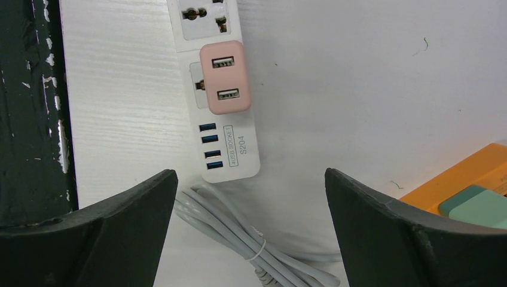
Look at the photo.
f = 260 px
Input: Please say if the white power strip near (205, 19) is on the left or right of the tool. Tell me briefly.
Output: Left!
Input: How far in the gripper's pointing direction does the white power strip near (205, 19) lie beyond the fingertips? Tell me briefly.
Output: Estimated 10.2 centimetres.
